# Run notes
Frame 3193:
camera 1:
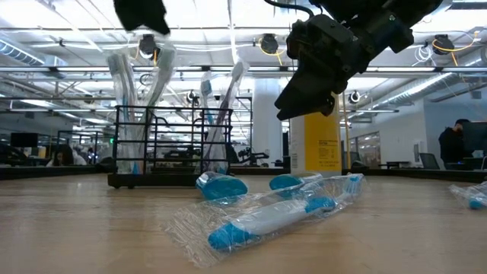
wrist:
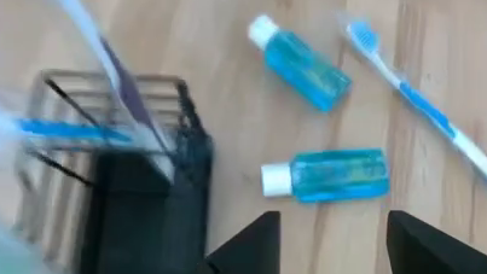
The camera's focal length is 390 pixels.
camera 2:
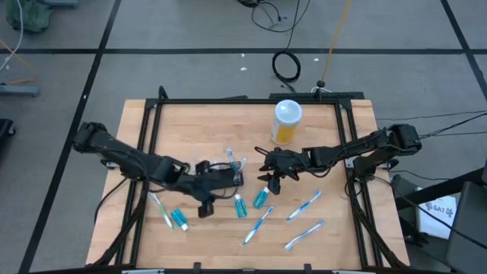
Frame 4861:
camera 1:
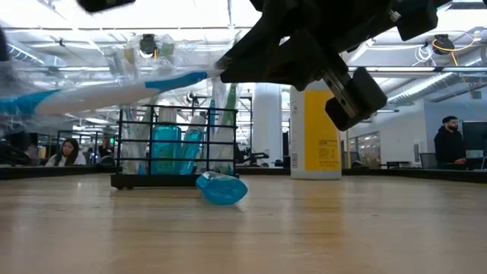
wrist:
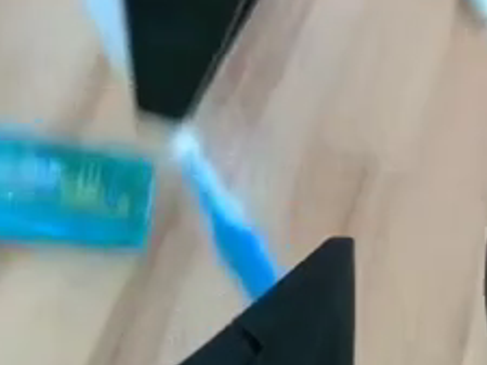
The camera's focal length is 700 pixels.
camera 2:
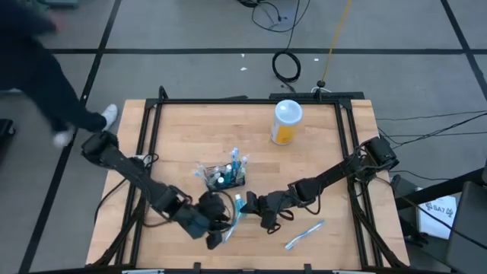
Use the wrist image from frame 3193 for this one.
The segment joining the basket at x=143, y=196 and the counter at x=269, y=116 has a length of 10.9 centimeters.
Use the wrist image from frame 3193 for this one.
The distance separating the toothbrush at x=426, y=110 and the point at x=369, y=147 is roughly 5.7 centimeters.
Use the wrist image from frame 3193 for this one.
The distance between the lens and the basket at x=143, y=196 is 28.6 centimeters.
